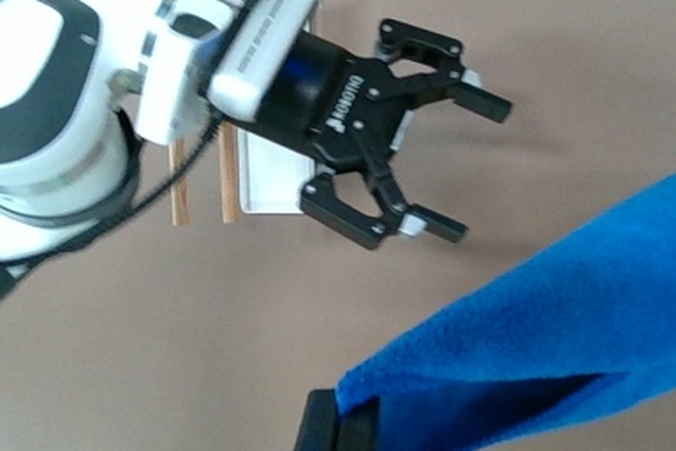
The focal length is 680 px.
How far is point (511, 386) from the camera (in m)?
0.17
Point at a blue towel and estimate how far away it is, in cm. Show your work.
Pixel: (611, 317)
Edges: (541, 253), (622, 409)
Size in pixels = sqrt((622 - 541)^2 + (409 - 253)^2) = 176 px
True size ≈ 4.8 cm
Depth = focal length * true size / size in pixels = 680 * 4.8 / 176 = 18.5 cm
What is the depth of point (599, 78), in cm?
57.9
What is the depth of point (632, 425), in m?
0.57
